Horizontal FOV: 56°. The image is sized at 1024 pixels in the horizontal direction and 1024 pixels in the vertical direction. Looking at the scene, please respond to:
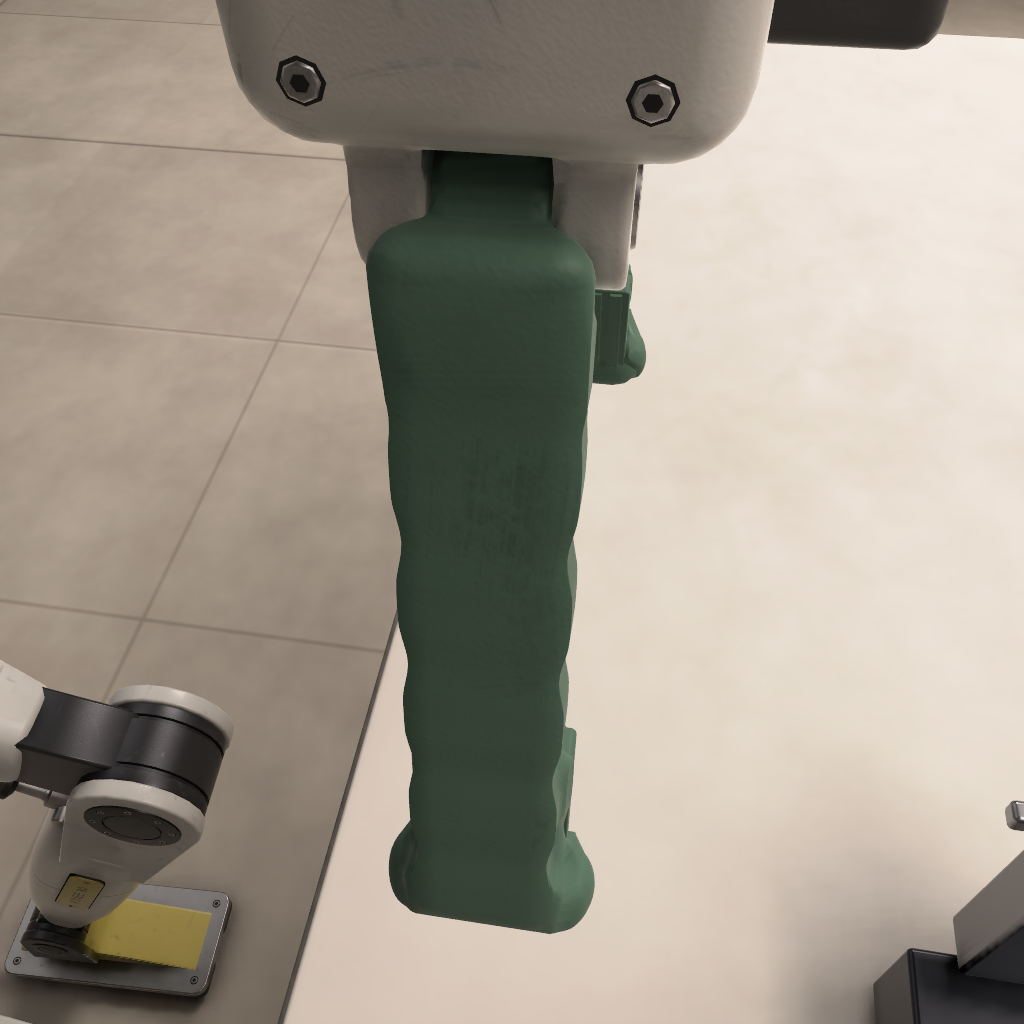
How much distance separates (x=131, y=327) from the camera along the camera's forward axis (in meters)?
1.76

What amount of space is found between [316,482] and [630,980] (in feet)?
4.01

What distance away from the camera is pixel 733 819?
394mm

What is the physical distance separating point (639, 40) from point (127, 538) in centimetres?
148.9

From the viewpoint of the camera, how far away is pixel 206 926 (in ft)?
3.48

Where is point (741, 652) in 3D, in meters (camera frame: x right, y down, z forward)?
(0.105, 0.065, 0.444)

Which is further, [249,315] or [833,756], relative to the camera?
[249,315]

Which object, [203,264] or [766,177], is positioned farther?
[203,264]

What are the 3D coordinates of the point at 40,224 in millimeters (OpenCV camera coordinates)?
(-961, -586, 1972)

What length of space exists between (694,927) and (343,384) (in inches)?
54.45

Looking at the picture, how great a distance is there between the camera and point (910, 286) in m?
0.61

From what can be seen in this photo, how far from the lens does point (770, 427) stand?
0.54 meters

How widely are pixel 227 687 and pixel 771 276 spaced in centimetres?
93.4

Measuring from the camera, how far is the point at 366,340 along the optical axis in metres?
1.72

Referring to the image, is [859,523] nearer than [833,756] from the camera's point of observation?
No

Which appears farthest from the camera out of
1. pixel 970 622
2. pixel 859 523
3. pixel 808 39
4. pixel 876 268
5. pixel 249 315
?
pixel 249 315

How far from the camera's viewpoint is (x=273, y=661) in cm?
130.3

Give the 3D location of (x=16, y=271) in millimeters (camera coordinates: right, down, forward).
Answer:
(-959, -465, 1872)

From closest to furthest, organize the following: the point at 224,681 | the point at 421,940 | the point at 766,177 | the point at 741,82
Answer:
the point at 741,82 < the point at 421,940 < the point at 766,177 < the point at 224,681

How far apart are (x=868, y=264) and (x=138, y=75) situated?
89.72 inches

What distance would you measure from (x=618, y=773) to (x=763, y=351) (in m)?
0.29

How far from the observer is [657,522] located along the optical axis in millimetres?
494

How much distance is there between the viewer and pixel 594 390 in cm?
55.8
